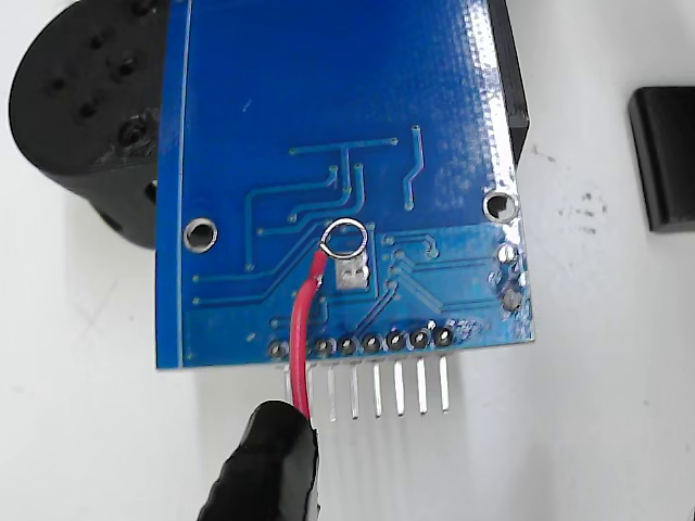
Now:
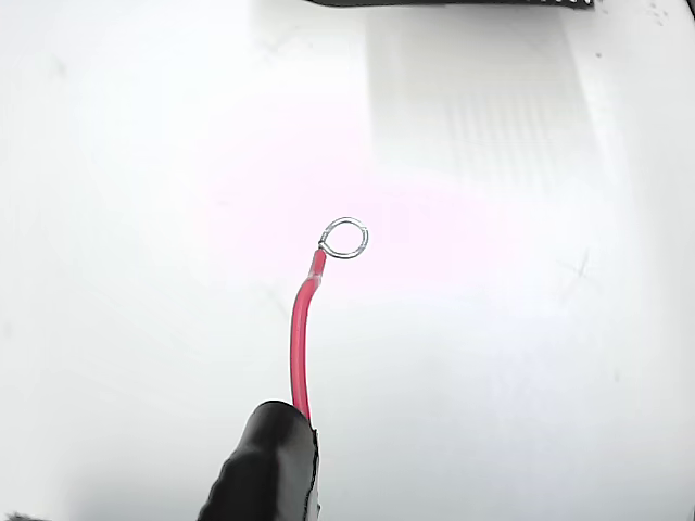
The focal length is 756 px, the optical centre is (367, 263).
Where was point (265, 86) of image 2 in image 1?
[85, 382]
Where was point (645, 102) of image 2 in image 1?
[550, 386]
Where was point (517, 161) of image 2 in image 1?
[369, 496]
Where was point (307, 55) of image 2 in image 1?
[125, 336]
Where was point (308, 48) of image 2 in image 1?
[125, 324]
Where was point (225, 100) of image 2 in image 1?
[48, 400]
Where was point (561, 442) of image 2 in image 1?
out of view
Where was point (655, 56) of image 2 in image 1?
[576, 300]
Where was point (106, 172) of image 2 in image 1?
out of view
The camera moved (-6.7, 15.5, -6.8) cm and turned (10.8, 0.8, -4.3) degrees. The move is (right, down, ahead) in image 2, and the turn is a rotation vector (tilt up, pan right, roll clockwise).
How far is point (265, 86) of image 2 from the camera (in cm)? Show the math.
In image 1: (85, 382)
Lens distortion: too large to triangulate
Depth by eye ≈ 30.4 cm
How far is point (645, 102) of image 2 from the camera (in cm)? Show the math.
In image 1: (550, 386)
Lens distortion: too large to triangulate
Depth by eye ≈ 29.0 cm
